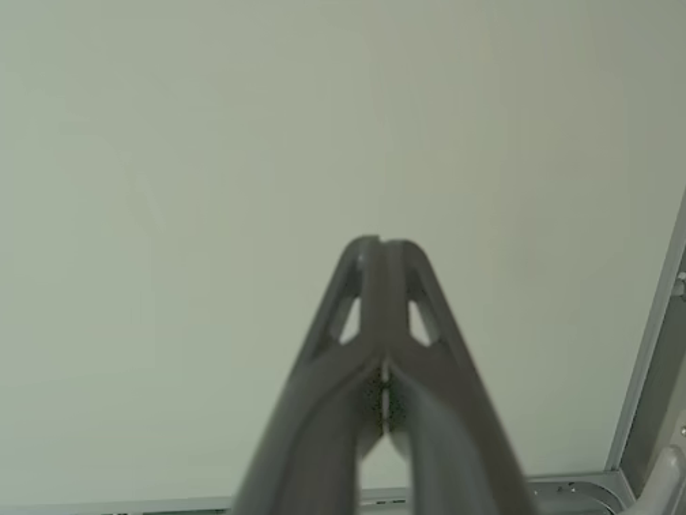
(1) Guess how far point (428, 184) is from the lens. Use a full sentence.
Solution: Point (428, 184) lies at roughly 702 mm from the camera.
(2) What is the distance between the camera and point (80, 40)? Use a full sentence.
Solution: The depth of point (80, 40) is 600 mm.
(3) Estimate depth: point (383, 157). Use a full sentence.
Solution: From the viewpoint of this photo, point (383, 157) is 682 mm away.
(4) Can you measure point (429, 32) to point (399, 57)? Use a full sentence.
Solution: Between point (429, 32) and point (399, 57), the distance is 37 mm.
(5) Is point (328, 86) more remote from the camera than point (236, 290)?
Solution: No
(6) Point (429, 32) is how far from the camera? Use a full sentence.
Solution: Seen from the camera, point (429, 32) lies at a depth of 615 mm.
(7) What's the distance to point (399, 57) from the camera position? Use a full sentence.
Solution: The estimated depth of point (399, 57) from the camera is 627 mm.
